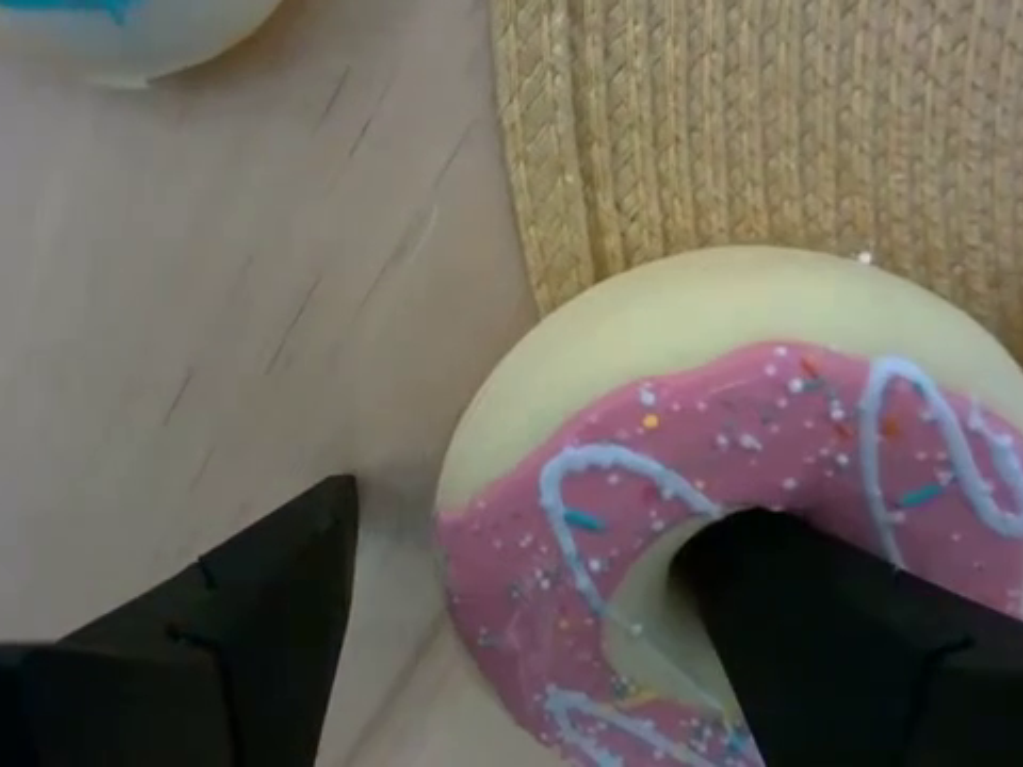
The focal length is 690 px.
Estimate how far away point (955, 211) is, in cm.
10.0
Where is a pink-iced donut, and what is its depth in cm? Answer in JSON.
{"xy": [793, 414], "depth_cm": 7.5}
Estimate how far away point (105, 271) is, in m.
0.094
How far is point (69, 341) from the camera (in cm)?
9.8
